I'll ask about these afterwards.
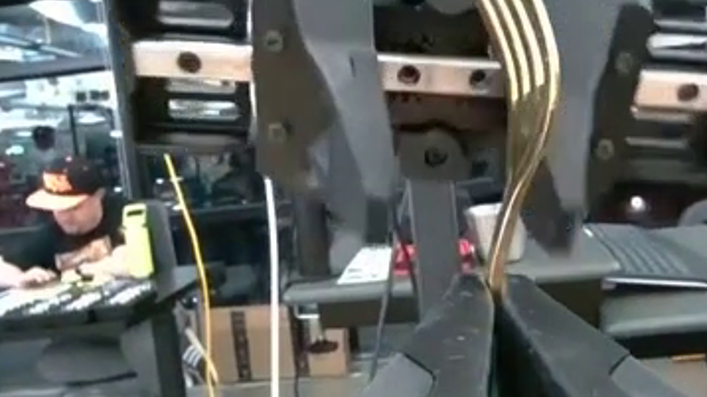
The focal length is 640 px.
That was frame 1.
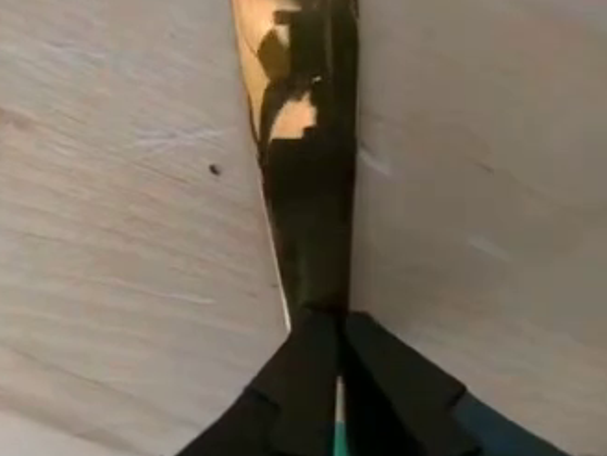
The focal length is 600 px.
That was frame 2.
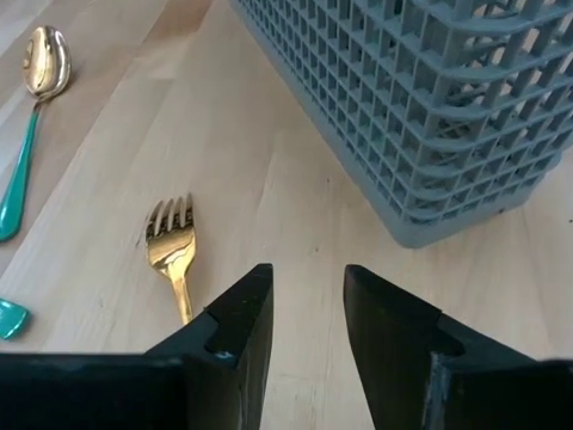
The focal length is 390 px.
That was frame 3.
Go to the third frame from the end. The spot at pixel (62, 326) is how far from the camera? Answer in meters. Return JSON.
{"answer_m": 1.831}

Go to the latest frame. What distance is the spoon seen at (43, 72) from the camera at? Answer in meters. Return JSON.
{"answer_m": 0.302}

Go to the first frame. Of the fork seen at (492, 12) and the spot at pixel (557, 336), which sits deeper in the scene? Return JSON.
{"answer": "fork seen at (492, 12)"}

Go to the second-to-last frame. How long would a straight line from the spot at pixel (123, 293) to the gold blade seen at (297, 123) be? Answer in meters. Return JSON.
{"answer_m": 0.043}

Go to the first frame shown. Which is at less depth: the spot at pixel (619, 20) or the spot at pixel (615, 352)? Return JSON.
{"answer": "spot at pixel (615, 352)"}

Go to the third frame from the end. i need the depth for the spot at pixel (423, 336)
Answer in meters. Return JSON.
{"answer_m": 0.078}

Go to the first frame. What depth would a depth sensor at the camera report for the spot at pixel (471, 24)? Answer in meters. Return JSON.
{"answer_m": 0.187}

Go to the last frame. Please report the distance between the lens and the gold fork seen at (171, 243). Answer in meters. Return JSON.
{"answer_m": 0.197}

